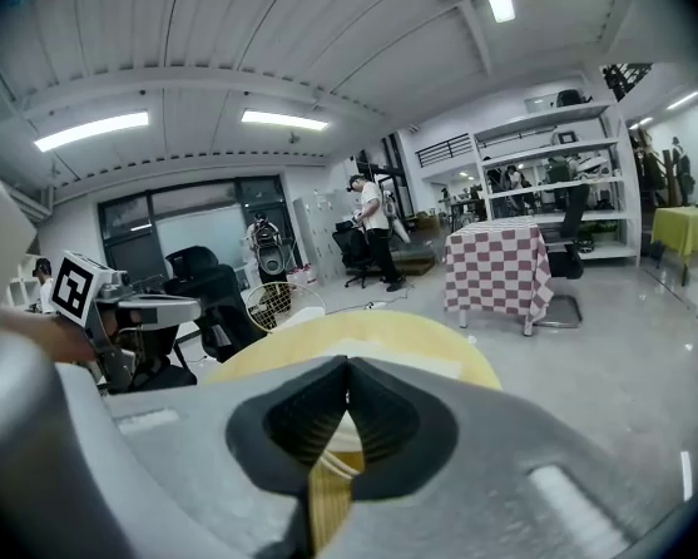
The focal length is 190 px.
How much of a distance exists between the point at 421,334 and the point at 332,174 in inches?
193.90

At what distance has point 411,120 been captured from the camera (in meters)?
2.663

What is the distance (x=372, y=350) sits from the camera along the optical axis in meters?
0.363

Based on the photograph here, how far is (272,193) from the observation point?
377.5 centimetres

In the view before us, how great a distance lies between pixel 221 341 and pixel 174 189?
3348 millimetres

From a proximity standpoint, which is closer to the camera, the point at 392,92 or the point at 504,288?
the point at 504,288

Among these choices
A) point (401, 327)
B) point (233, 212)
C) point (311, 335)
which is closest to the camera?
point (401, 327)

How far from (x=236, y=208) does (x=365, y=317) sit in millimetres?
3932

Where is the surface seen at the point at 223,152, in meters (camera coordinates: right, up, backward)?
(-2.228, 2.218, -2.554)

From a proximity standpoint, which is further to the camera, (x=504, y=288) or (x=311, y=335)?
(x=504, y=288)

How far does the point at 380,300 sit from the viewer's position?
2467mm

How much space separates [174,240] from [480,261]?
430.4 centimetres

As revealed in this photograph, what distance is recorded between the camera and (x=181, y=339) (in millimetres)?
2465

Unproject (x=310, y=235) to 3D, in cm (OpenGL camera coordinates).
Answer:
(-77.1, 87.9, -364.3)

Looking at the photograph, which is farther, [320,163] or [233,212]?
[320,163]

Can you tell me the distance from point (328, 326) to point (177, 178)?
3888 millimetres

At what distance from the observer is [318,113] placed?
2.332 meters

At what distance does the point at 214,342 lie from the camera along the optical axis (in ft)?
3.755

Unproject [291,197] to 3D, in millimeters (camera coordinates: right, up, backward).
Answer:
(-1243, 1758, -3752)

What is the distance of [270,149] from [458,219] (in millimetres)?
4713

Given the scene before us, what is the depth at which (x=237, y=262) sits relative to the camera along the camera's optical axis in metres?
3.428

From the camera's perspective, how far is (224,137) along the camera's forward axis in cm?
216.8

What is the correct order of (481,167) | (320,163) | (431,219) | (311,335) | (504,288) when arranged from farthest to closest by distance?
1. (431,219)
2. (320,163)
3. (481,167)
4. (504,288)
5. (311,335)
